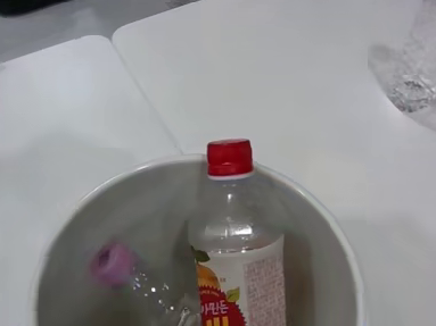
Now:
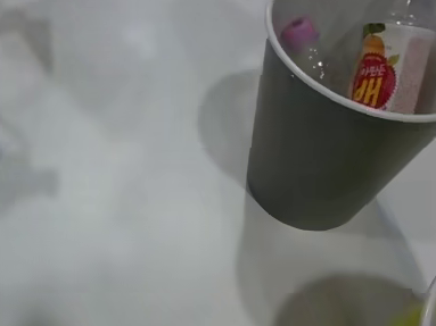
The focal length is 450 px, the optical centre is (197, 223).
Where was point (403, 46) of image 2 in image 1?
[240, 276]
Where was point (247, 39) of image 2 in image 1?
hidden
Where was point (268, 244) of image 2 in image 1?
out of view
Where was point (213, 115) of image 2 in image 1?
hidden
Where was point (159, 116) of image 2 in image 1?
out of view
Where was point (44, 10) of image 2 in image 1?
out of view
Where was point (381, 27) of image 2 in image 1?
[205, 256]
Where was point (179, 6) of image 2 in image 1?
[25, 165]
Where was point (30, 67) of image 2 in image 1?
out of view
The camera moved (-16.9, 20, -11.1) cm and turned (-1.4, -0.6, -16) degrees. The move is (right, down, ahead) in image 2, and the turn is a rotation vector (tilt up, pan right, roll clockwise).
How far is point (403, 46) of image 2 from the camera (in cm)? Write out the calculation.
Same point in image 1: (240, 276)
Lens distortion: small
Without the rotation = (240, 276) rotated by (1.4, 0.6, 16) degrees = (230, 275)
Shift in y = 275 - 46 = 229 px
Pixels from centre = 275 - 223 = 52 px
Depth = (focal length * move down - pixels from centre * move ahead) / shift = (450 * 20 - 52 * (-11.1)) / 229 = (9000 - (-577.2)) / 229 = 9577.2 / 229 = 41.8 cm
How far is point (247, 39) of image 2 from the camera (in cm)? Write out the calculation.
Same point in image 1: hidden, so can't triangulate
Depth ~ 70.8 cm
